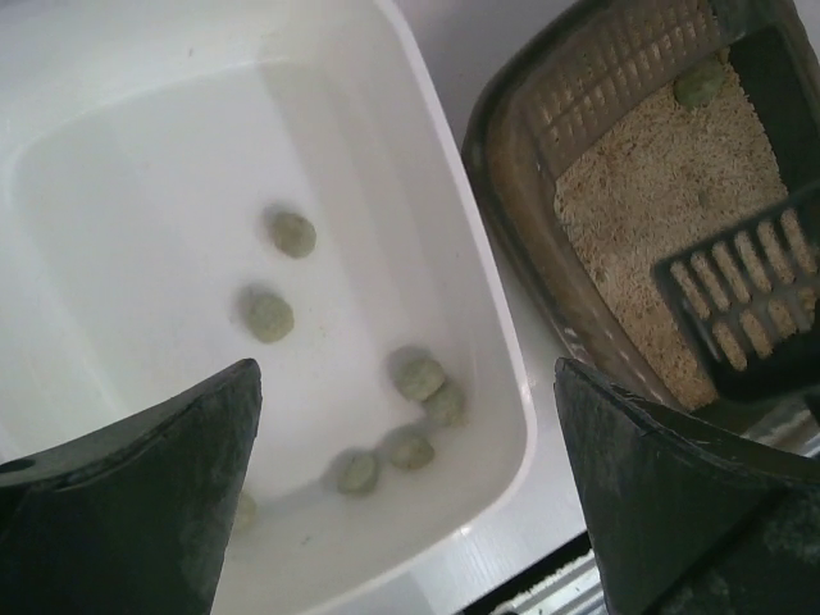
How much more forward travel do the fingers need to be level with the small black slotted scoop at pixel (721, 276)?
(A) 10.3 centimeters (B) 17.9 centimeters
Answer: (A) 10.3 centimeters
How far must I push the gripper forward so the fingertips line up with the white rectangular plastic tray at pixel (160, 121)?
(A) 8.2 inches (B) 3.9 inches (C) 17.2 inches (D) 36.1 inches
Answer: (A) 8.2 inches
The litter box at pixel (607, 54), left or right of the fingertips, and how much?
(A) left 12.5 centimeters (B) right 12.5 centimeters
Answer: (B) right 12.5 centimeters
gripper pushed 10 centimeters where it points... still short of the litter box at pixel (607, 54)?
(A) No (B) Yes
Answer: (B) Yes
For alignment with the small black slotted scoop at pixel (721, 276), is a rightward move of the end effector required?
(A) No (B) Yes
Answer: (B) Yes
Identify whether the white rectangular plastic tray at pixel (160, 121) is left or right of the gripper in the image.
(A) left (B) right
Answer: (A) left
